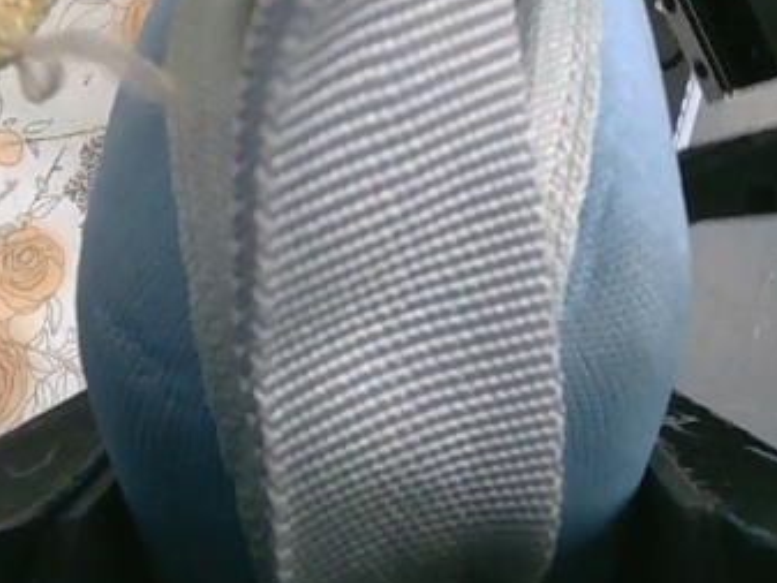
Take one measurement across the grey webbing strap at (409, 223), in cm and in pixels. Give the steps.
True span ~ 2.0 cm
Edge pixels: (236, 216), (547, 229)
Span in the image = sqrt((547 - 236)**2 + (229 - 216)**2) = 311 px
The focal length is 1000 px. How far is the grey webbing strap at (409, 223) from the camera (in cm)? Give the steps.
Depth = focal length * true span / span in the image = 1000 * 2.0 / 311 = 6.4 cm
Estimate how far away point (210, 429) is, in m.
0.069
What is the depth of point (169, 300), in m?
0.067
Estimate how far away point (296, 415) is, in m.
0.064
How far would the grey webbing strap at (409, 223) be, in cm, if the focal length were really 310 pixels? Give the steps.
Depth = focal length * true span / span in the image = 310 * 2.0 / 311 = 2.0 cm
